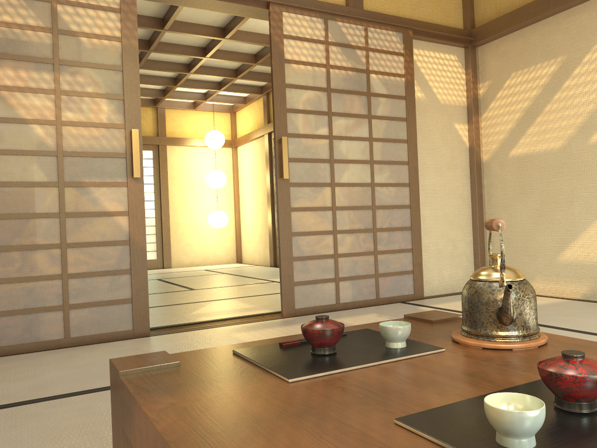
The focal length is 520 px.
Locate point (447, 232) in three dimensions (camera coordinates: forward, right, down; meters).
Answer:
(4.61, 1.33, 0.08)

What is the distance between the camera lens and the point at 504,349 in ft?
3.79

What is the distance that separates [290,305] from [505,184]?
2254 mm

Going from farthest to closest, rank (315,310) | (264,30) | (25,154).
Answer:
(264,30), (315,310), (25,154)

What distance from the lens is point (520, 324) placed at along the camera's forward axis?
1.18 meters

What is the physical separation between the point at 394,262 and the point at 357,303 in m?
0.48

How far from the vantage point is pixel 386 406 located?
834 millimetres

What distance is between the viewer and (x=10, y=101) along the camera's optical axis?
292 cm

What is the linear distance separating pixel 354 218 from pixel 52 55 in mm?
2325

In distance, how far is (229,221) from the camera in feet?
32.5

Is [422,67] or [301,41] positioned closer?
[301,41]

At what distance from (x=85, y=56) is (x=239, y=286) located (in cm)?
328

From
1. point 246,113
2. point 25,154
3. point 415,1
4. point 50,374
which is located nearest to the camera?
point 50,374

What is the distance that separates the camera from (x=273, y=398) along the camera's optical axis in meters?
0.90

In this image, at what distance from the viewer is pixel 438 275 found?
14.9 feet

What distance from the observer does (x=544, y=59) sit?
417 centimetres

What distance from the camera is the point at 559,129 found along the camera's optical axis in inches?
160

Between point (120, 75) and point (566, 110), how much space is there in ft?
10.8

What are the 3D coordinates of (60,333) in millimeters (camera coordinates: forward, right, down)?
(3017, -1386, 638)

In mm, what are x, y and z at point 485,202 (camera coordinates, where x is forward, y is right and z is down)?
(4747, 1716, -195)

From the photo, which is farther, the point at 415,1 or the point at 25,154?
the point at 415,1

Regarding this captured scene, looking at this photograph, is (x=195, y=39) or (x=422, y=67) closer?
(x=422, y=67)

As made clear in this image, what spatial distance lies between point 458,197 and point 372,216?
1057 mm
